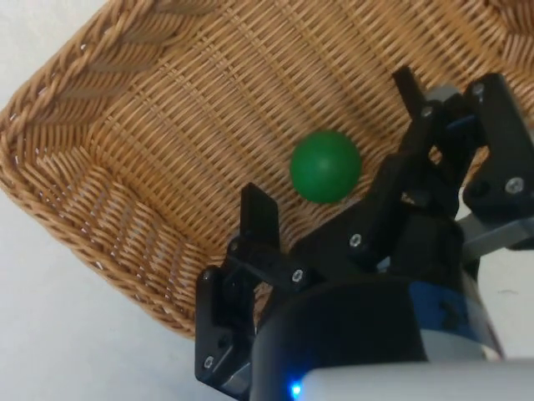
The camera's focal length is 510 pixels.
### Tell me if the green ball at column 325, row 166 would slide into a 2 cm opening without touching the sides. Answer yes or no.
no

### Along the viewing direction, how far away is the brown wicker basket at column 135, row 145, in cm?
33.0

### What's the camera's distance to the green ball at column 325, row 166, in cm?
30.4

